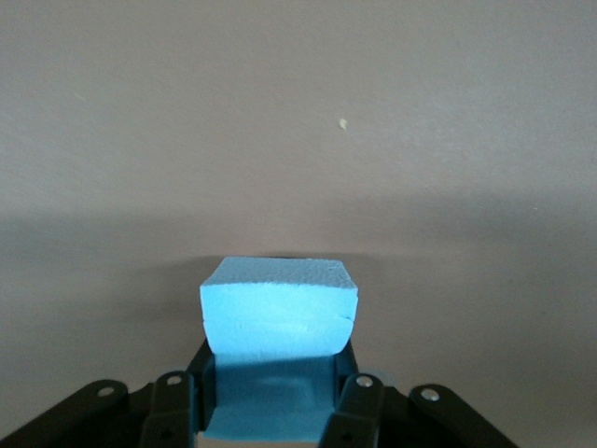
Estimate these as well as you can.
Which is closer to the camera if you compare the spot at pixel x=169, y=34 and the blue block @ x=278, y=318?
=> Pretty sure it's the blue block @ x=278, y=318.
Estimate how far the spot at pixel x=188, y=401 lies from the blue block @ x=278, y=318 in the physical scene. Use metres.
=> Best guess: 0.038m.
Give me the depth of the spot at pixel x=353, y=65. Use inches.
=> I'd estimate 8.0in.
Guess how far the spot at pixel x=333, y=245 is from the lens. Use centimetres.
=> 21.2cm from the camera.
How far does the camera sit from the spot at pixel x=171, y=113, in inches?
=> 7.7in or so.
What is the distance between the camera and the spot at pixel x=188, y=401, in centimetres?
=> About 10.2cm.
